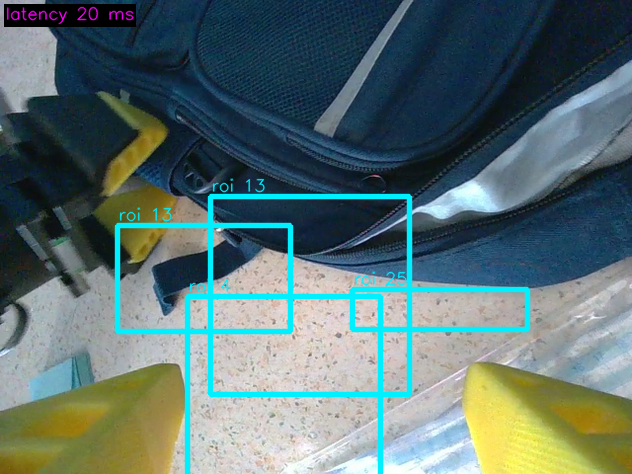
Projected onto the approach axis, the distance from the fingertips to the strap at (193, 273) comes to 167 mm.
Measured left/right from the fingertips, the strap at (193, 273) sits 90 mm left.
